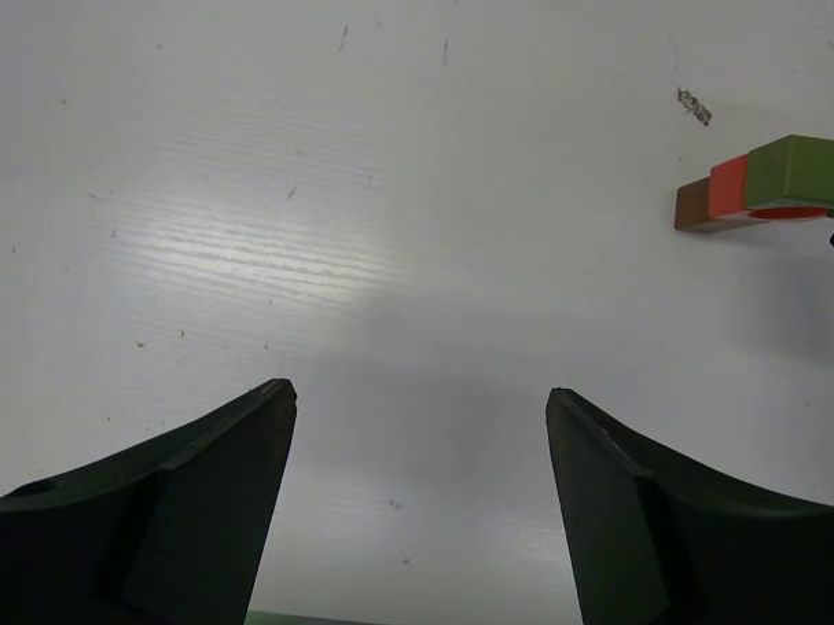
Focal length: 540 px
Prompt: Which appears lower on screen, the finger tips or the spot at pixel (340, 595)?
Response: The spot at pixel (340, 595)

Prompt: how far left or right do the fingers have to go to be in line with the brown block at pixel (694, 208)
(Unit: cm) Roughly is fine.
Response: 17cm right

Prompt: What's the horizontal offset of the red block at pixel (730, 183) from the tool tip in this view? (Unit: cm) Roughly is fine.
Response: 17cm right

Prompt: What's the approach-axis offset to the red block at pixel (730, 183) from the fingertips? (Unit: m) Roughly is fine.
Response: Approx. 0.17m

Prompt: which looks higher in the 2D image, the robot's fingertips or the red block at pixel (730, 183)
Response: The red block at pixel (730, 183)

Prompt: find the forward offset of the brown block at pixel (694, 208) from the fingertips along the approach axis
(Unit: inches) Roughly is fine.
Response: Approx. 8in

